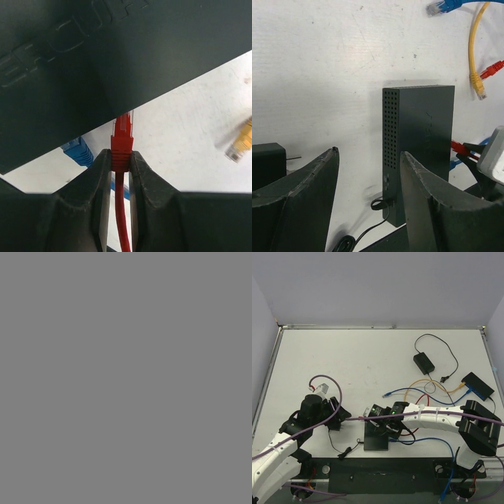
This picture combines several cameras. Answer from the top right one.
* **jaw tips to the red plug at pixel (460, 148) forward along the gripper's axis (centimeters):** 9.6
* **left/right shift for the red plug at pixel (460, 148) (centimeters; use signs: + is right):** +11.9
